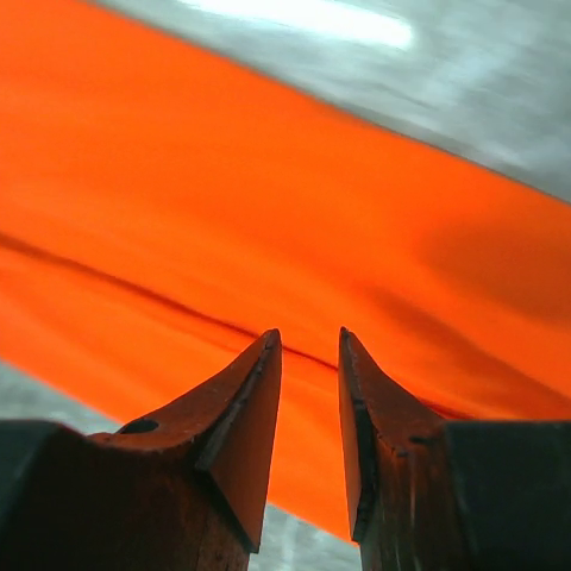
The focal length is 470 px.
Is the gap between the fingertips and the orange cloth at 292,202 smaller than 2in?
No.
